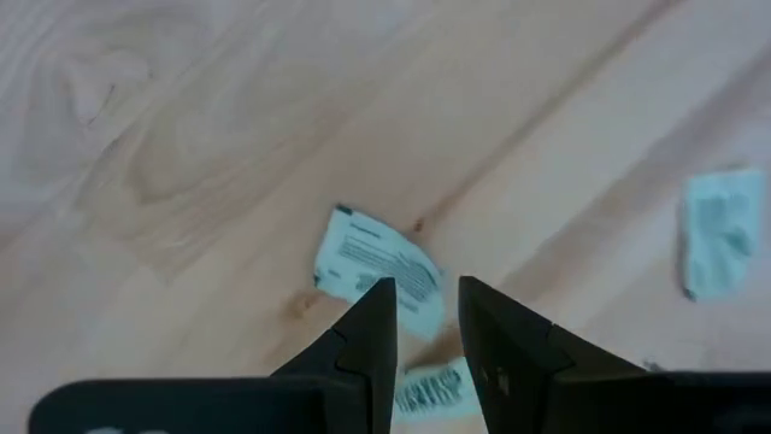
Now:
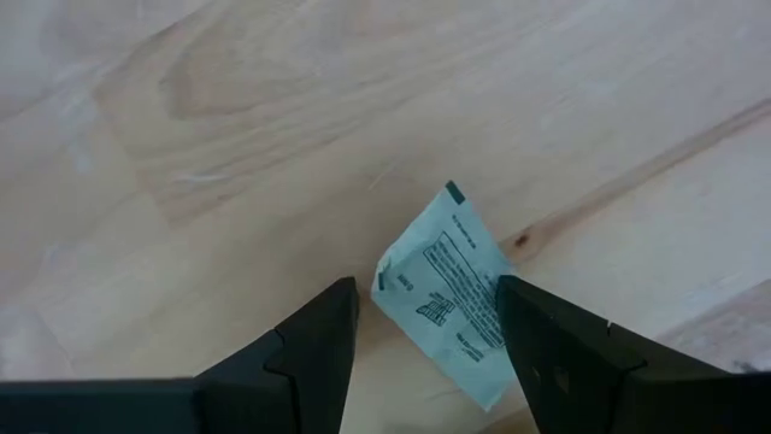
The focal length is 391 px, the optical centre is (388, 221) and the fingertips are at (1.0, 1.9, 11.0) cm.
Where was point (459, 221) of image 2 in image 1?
[358, 226]
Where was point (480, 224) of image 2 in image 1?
[379, 224]
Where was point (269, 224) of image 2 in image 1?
[236, 261]
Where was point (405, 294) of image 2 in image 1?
[338, 280]
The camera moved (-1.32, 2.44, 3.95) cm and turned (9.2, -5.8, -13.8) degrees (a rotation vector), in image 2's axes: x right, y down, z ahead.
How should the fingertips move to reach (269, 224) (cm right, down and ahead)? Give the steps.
Same point in image 1: (236, 261)
Lens distortion: small
With the camera's turn undone = (236, 261) rotated by (-9.2, 5.8, 13.8) degrees = (264, 290)
Disparity in y = 290 - 224 = 66 px
Pixels from centre = 290 - 221 = 69 px
Depth = (focal length · move down - pixels from centre · move ahead) / disparity = (391 · 2.44 - 69 · 3.95) / 66 = (954.04 - 272.55) / 66 = 681.49 / 66 = 10.3 cm
Right of the camera = (x - centre x) · depth / focal length = (269 - 388) · 10.3 / 391 = -3.1 cm
Down from the camera = (y - centre y) · depth / focal length = (224 - 221) · 10.3 / 391 = 0.1 cm
Offset = (right, down, depth) - fingertips = (-3.1, 0.1, 10.3) - (1.0, 1.9, 11.0) = (-4.1, -1.8, -0.7) cm
Between the fingers? no
